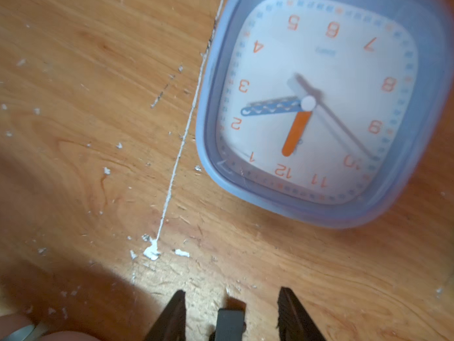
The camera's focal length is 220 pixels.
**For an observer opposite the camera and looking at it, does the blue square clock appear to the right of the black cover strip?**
no

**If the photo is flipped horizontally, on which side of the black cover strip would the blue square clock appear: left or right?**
left

